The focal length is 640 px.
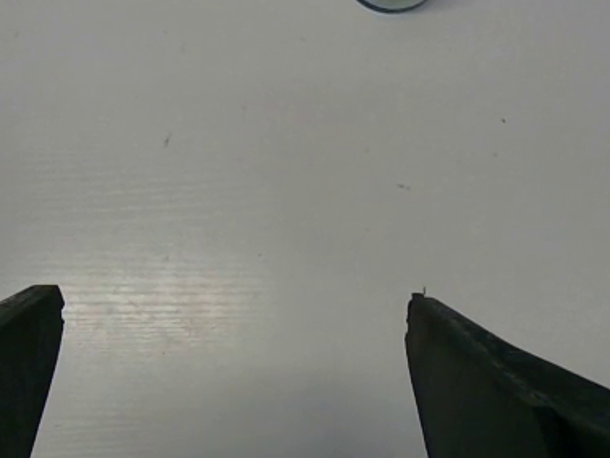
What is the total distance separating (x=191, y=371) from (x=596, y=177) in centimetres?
26.9

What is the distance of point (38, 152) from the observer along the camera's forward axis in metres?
0.361

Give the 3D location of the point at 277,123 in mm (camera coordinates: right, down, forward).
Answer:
(-17, -63, 383)

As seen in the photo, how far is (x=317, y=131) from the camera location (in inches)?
15.15

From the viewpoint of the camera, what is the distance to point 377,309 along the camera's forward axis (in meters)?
0.368

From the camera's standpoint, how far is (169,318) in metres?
0.352

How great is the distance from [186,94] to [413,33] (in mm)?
147

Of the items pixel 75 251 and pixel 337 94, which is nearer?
pixel 75 251

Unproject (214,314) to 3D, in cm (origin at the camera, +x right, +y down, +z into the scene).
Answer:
(-5.1, 4.8, 35.6)

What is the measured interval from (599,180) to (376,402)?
0.633 feet

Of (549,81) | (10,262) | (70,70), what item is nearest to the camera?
(10,262)

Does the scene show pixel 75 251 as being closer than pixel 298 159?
Yes

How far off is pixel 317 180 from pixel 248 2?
0.122 m

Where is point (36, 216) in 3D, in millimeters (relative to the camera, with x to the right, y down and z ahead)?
(-154, -7, 354)

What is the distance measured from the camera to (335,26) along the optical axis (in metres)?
0.400

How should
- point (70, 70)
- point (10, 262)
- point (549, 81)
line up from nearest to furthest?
1. point (10, 262)
2. point (70, 70)
3. point (549, 81)

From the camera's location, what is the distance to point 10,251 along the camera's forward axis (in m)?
0.348

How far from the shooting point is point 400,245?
14.85 inches

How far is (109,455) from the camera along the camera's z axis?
334mm

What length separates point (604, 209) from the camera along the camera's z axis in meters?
0.397

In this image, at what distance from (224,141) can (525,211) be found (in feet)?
0.606

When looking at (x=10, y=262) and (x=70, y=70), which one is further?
(x=70, y=70)

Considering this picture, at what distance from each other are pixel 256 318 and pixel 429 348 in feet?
0.777
